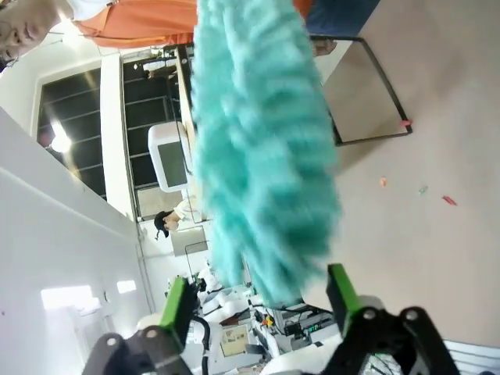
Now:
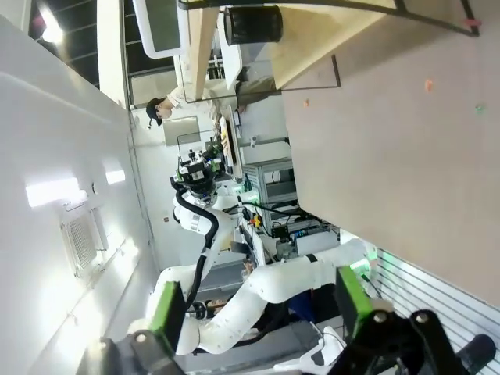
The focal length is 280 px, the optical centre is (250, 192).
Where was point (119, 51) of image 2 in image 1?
[124, 165]
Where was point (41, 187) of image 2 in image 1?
[55, 291]
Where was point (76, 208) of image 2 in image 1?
[89, 315]
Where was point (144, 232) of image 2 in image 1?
hidden
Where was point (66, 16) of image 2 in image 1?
[73, 127]
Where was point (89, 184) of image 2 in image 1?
[101, 292]
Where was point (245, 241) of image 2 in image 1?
[260, 343]
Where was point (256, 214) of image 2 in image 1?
[268, 315]
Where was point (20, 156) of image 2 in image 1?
[35, 260]
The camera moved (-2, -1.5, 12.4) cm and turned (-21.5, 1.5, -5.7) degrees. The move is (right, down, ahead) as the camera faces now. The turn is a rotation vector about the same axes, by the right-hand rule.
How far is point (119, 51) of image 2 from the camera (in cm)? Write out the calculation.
In image 1: (124, 165)
Lens distortion: too large to triangulate
Estimated depth ≈ 493.8 cm
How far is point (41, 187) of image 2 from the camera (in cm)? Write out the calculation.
In image 1: (55, 291)
Lens distortion: too large to triangulate
Estimated depth ≈ 199.4 cm
